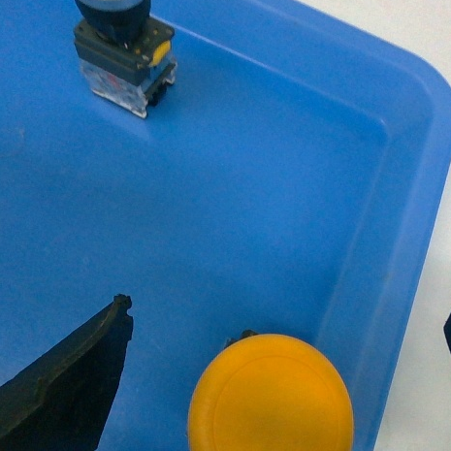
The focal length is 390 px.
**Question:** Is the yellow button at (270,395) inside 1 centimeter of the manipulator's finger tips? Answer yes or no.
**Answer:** No

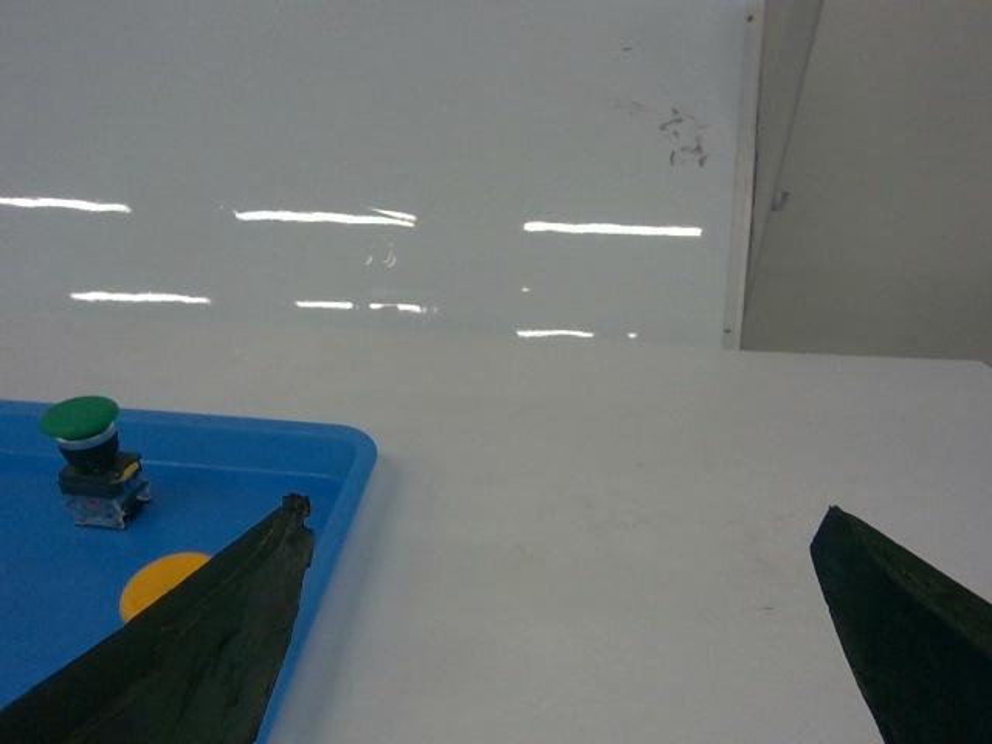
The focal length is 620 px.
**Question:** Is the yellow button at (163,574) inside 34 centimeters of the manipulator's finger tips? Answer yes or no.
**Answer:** Yes

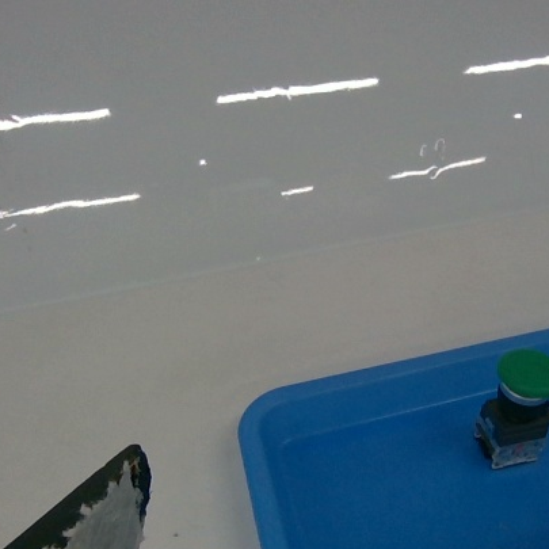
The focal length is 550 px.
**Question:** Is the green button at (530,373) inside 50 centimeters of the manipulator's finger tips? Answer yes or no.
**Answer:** Yes

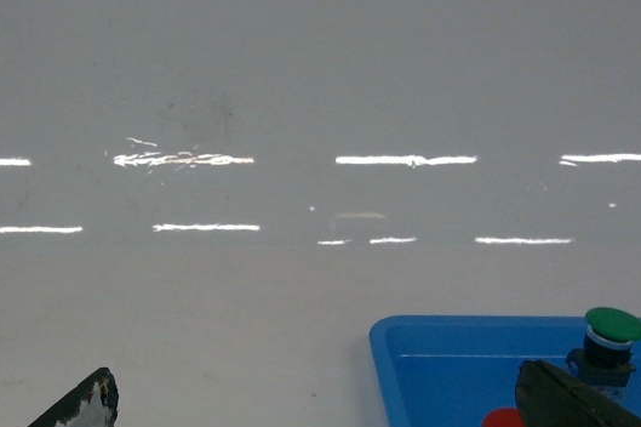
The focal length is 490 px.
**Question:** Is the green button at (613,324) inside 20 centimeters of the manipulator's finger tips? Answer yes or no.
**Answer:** No

